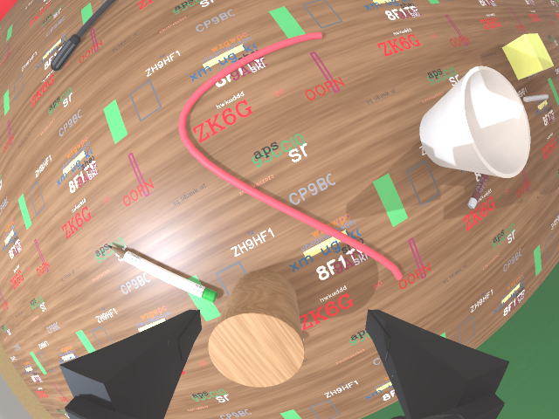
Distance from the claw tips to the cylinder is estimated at 38 mm.
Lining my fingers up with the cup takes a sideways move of 181 mm right.
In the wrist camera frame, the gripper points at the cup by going up.
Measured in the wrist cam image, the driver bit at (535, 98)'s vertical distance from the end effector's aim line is 188 mm up.
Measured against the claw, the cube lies right.
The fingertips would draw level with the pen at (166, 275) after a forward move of 97 mm.
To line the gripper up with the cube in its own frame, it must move 225 mm up.
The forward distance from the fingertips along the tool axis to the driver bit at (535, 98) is 96 mm.
